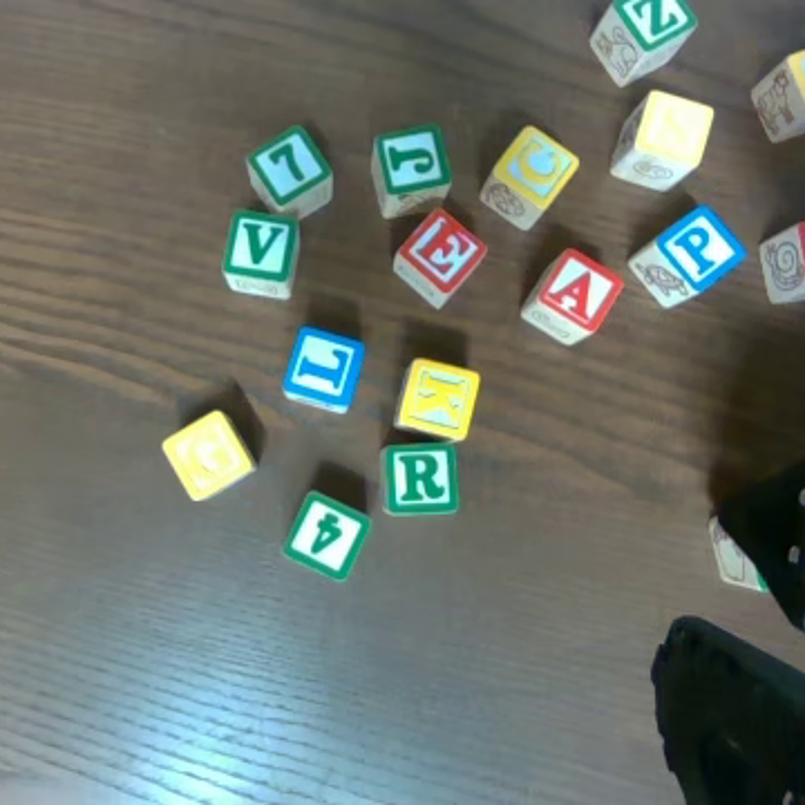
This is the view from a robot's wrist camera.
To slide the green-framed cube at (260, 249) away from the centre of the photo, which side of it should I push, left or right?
Right.
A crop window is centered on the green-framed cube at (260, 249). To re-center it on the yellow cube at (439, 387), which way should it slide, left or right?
Right.
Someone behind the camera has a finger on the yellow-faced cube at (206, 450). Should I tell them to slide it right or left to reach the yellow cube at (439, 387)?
Right.
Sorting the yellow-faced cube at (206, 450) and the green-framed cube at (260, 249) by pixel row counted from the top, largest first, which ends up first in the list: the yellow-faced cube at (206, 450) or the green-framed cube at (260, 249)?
The yellow-faced cube.
